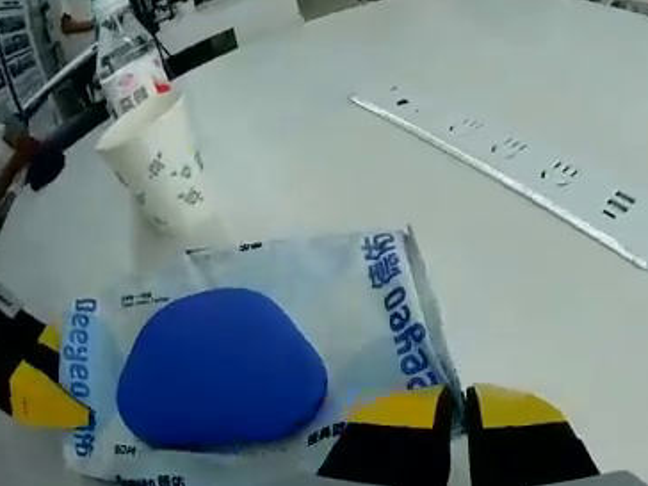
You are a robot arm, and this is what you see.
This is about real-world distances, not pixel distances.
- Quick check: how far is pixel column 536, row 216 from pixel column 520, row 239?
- Best guess: 0.021 m.
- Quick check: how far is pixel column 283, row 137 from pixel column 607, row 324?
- Best guess: 0.284 m.
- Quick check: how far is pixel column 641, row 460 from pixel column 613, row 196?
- Best guess: 0.155 m.
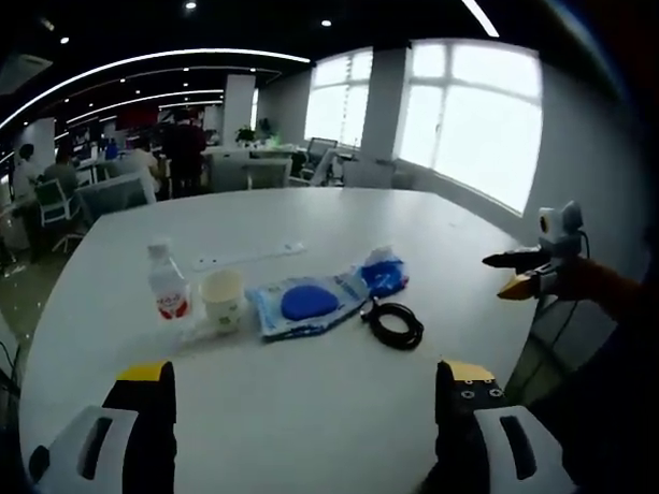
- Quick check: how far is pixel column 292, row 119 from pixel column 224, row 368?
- Best guess: 5.001 m.
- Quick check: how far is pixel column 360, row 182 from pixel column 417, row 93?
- Best guess: 1.585 m.
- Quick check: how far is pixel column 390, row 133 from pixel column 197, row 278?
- Best guess: 2.655 m.
